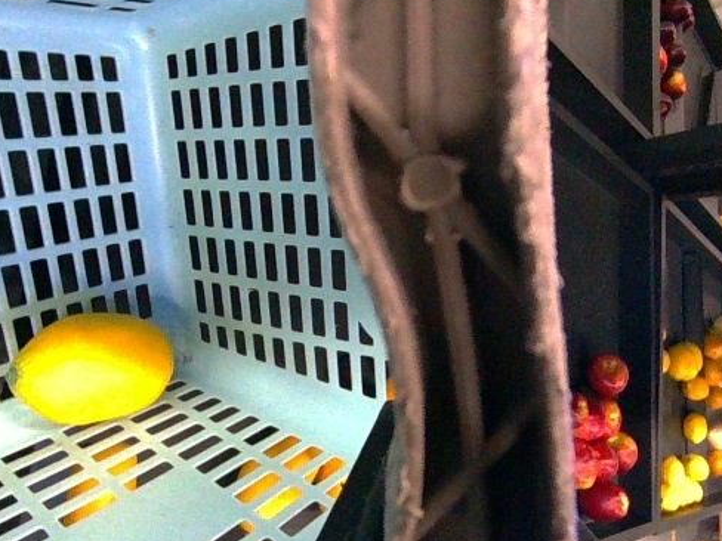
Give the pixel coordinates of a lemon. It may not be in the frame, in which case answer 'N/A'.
<93, 365>

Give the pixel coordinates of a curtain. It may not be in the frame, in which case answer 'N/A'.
N/A

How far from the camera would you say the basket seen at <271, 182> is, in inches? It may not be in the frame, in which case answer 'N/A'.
Approx. 11.3 inches.

